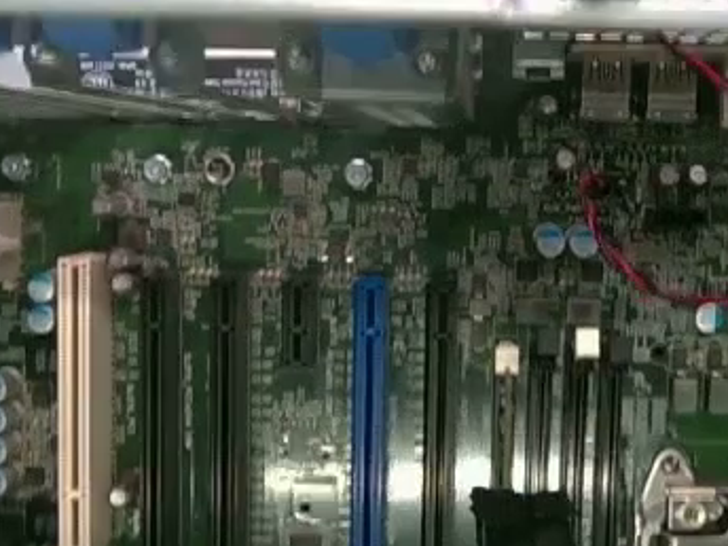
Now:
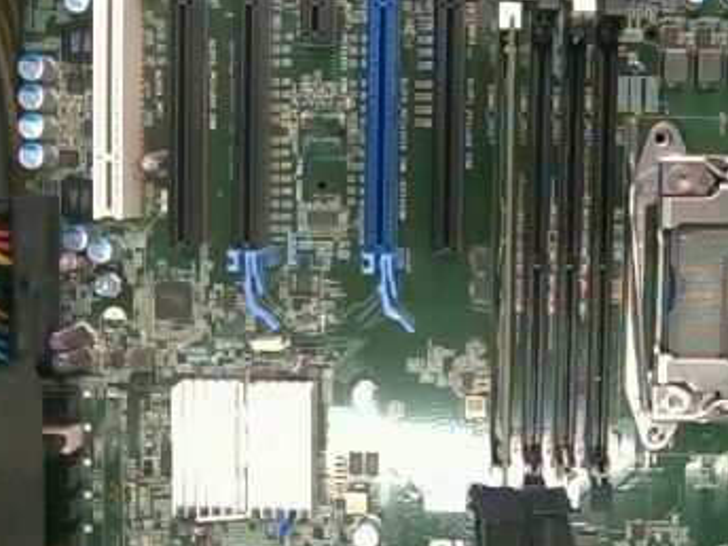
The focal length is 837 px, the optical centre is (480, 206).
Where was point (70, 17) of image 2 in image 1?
[35, 335]
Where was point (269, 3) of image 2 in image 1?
[248, 320]
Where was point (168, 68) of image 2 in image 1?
[140, 386]
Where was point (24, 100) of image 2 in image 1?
out of view
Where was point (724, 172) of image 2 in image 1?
out of view
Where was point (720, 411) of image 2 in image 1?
out of view
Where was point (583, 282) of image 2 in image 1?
out of view
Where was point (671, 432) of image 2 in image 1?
out of view
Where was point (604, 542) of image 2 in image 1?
out of view
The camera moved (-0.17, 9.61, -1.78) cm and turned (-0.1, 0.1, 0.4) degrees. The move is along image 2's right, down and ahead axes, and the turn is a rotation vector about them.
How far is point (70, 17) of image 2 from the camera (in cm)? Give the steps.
Match in image 1: (35, 335)
Lens distortion: small
Without the rotation = (35, 335) rotated by (0.1, -0.1, -0.4) degrees = (34, 337)
Shift in y = 337 - 17 = 320 px
Pixels from centre = 337 - 206 = 131 px
Depth = (focal length * move down - pixels from centre * move ahead) / shift = (837 * 9.61 - 131 * (-1.78)) / 320 = (8043.57 - (-233.18)) / 320 = 8276.75 / 320 = 25.9 cm
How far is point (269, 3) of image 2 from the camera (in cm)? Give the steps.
Match in image 1: (248, 320)
Lens distortion: small
Without the rotation = (248, 320) rotated by (0.1, -0.1, -0.4) degrees = (247, 320)
Shift in y = 320 - 3 = 317 px
Pixels from centre = 320 - 206 = 114 px
Depth = (focal length * move down - pixels from centre * move ahead) / shift = (837 * 9.61 - 114 * (-1.78)) / 317 = (8043.57 - (-202.92)) / 317 = 8246.49 / 317 = 26.0 cm
